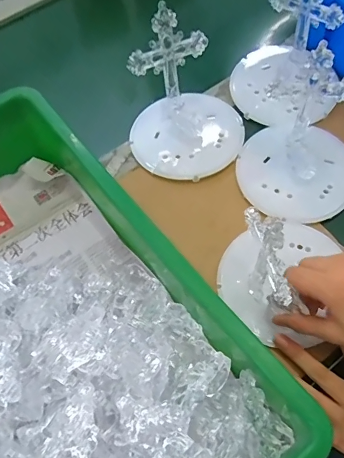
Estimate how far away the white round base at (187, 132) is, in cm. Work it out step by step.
Edges: (129, 137), (244, 137)
Actual size ~ 13.1 cm
Size in the image = 244 - 129 = 115 px
Focal length ~ 400 px
Distance from the camera = focal length * actual size / size in the image = 400 * 13.1 / 115 = 45.6 cm
